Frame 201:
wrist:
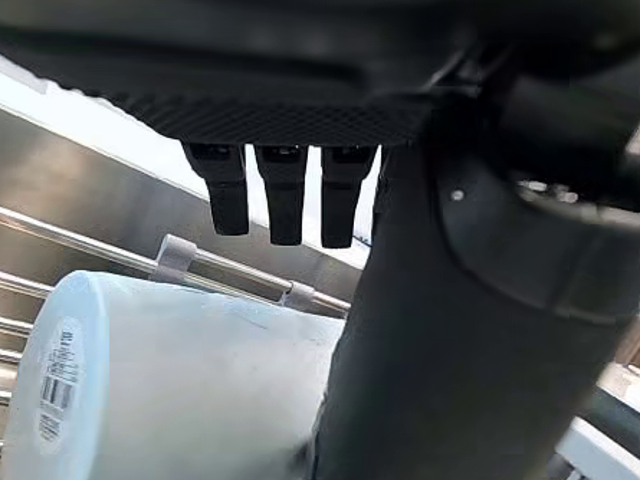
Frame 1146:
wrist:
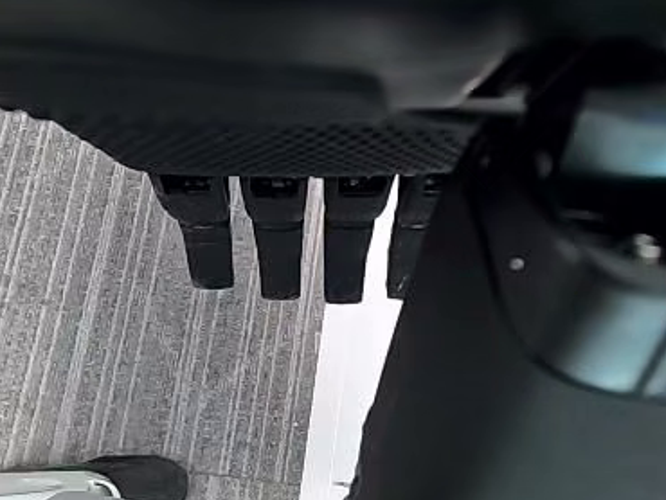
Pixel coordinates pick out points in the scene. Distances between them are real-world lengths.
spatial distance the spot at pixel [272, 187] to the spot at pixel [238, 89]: 2.6 inches.
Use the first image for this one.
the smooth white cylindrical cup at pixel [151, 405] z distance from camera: 3.4 inches.
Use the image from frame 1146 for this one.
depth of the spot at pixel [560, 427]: 2.0 inches.
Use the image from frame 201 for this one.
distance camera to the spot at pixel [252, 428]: 3.9 inches.
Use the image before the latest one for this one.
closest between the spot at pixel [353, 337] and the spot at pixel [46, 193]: The spot at pixel [353, 337].
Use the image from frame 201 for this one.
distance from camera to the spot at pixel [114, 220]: 13.7 inches.
